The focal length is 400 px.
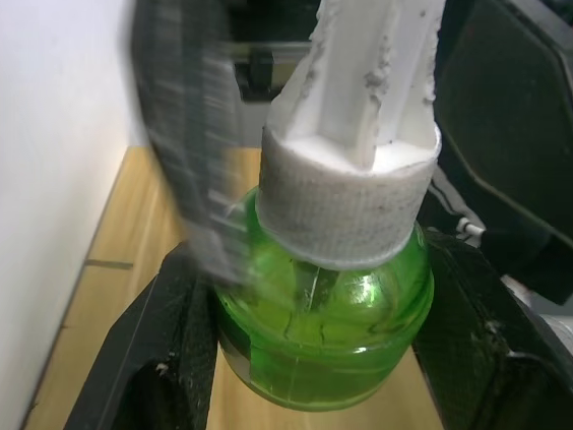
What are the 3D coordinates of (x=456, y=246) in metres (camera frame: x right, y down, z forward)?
(0.032, 0.006, 0.076)

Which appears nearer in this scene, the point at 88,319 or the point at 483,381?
the point at 483,381

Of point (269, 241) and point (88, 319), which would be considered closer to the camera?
point (269, 241)

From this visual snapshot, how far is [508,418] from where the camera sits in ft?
0.201

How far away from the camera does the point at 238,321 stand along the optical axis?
0.067 metres

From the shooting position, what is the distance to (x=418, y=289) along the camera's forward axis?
6.9 cm

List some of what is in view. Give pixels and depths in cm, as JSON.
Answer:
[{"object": "bottle", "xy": [325, 322], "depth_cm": 6.4}]

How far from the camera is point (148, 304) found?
2.60 inches

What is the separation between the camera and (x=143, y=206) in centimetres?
45.0

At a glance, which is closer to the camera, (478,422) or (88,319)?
(478,422)

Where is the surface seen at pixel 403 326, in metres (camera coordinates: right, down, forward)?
(0.020, 0.019, 0.068)

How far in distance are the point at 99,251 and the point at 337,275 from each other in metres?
0.384

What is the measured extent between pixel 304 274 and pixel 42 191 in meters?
0.319

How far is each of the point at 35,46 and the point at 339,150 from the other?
35.2 cm

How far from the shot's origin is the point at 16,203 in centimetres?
27.7

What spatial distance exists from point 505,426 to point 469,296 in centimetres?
2.0

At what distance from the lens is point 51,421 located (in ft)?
0.885

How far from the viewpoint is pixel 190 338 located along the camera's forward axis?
0.208 ft
